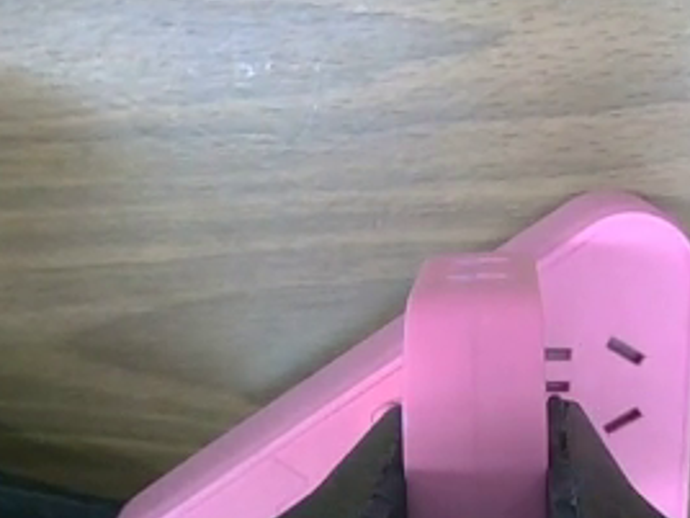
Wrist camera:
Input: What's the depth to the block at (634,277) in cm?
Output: ~18.5 cm
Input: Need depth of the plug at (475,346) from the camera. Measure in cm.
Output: ~11.7 cm
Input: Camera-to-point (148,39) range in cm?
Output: ~23.3 cm
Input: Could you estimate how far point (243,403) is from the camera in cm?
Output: ~24.0 cm
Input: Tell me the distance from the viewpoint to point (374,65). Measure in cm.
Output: ~22.1 cm
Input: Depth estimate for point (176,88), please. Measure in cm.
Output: ~23.3 cm
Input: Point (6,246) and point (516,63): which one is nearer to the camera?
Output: point (516,63)
